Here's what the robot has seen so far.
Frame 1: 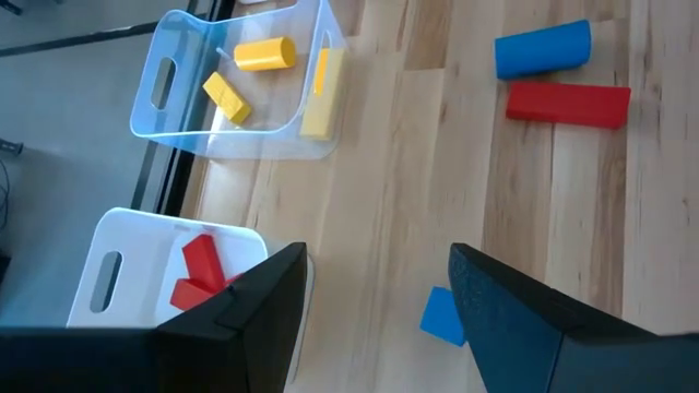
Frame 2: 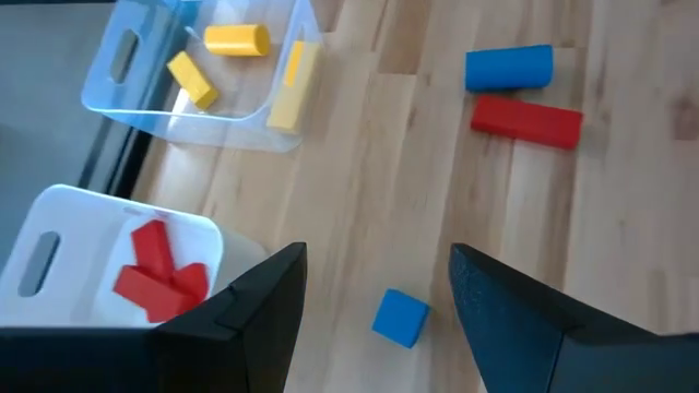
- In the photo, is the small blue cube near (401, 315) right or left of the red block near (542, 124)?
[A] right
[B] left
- B
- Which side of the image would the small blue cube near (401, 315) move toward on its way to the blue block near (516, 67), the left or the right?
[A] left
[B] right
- B
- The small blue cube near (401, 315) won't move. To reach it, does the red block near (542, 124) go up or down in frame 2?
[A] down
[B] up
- A
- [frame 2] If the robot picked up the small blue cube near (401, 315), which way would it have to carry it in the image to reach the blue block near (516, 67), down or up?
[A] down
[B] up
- B
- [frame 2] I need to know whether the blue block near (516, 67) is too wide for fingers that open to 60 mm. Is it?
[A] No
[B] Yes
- A
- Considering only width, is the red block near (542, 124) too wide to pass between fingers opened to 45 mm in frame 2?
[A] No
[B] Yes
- A
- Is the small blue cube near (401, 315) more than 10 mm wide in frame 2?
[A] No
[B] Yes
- B
